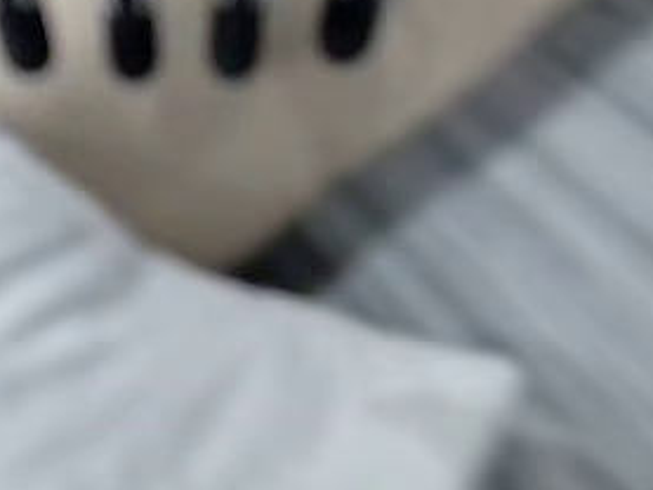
* **the spot at 380,439 range from camera (inches):** 14.5
* **the spot at 229,69 distance from lens (inches):** 5.6
* **estimated depth of the spot at 201,180 (inches):** 14.3
* **distance from camera to the spot at 215,128 (inches):** 13.3
* **distance camera to the spot at 152,434 (inches):** 11.0
* **the spot at 309,27 camera depth (inches):** 13.0
